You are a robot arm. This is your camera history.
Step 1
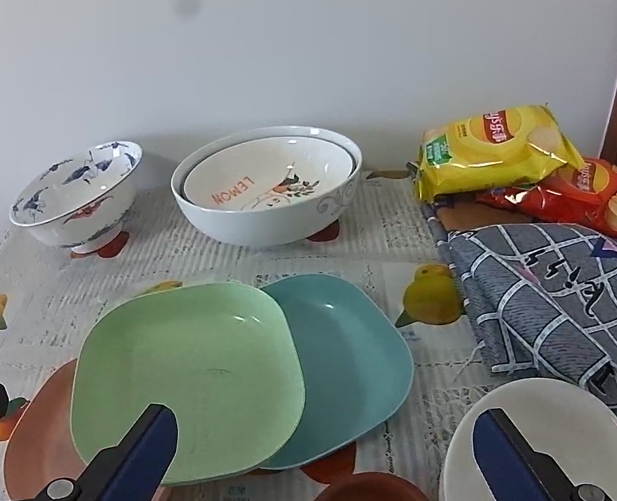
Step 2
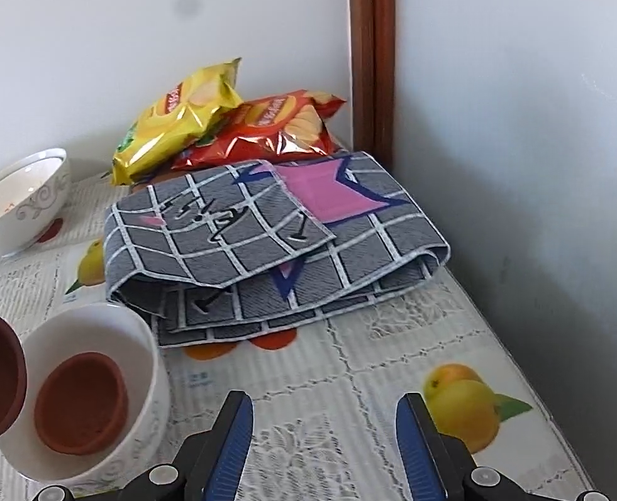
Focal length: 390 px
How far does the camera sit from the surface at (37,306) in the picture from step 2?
The range from the camera to the surface at (37,306) in the picture from step 2 is 31.0 centimetres.
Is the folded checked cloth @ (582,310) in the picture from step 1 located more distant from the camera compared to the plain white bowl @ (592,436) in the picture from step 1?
yes
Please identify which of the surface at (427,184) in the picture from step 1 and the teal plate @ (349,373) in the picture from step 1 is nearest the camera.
Looking at the surface at (427,184) in the picture from step 1 and the teal plate @ (349,373) in the picture from step 1, the camera sits closer to the teal plate @ (349,373) in the picture from step 1.
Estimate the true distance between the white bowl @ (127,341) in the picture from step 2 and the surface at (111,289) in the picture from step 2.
A string stretched from the white bowl @ (127,341) in the picture from step 2 to the surface at (111,289) in the picture from step 2 would measure 3.4 centimetres.
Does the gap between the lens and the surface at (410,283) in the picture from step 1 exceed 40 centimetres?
no
